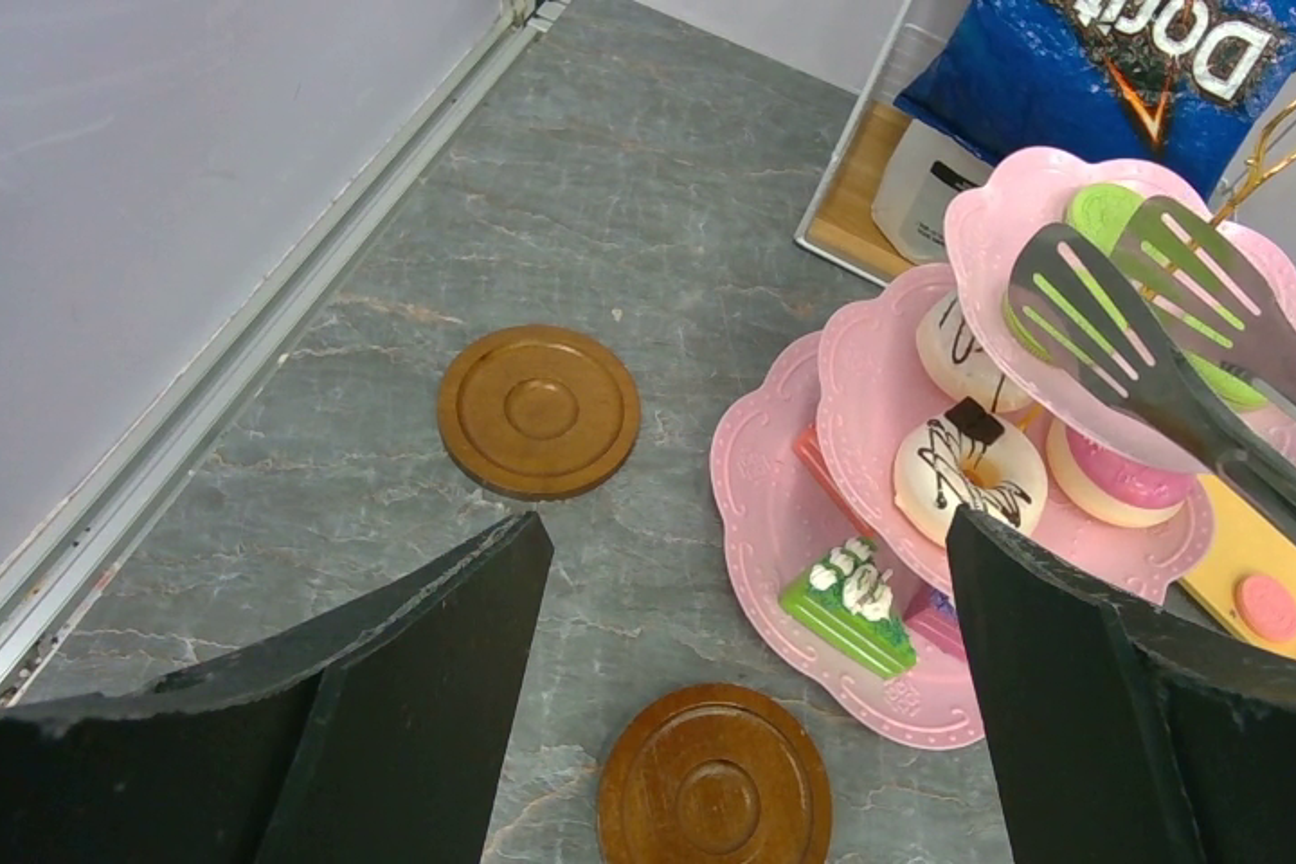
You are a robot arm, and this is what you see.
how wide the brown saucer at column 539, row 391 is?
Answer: 10.7 centimetres
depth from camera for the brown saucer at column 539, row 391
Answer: 44.1 centimetres
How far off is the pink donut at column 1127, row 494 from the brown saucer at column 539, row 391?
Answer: 30.9 centimetres
